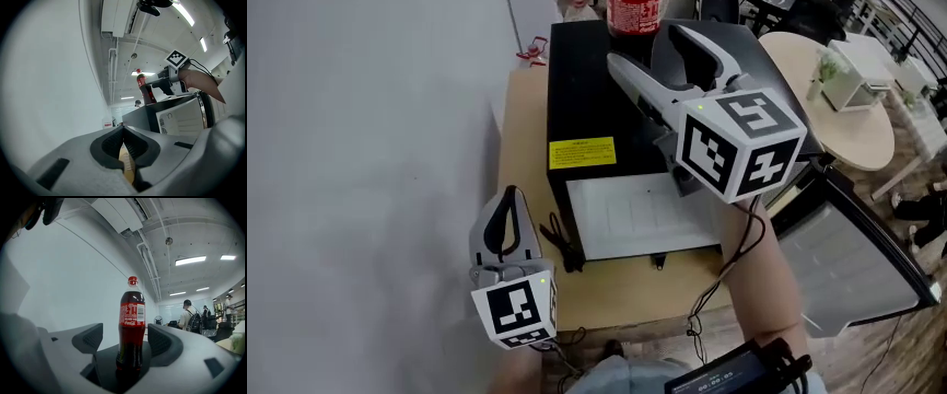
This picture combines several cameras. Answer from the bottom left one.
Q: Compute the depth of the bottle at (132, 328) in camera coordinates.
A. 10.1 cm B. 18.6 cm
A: A
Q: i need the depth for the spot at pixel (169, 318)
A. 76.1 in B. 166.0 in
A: B
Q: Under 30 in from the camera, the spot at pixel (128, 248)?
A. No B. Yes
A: A
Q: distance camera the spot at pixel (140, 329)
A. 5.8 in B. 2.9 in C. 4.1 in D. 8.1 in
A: C
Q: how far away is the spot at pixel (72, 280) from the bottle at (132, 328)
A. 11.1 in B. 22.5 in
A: B
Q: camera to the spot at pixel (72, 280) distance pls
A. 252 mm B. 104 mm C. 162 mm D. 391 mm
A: D
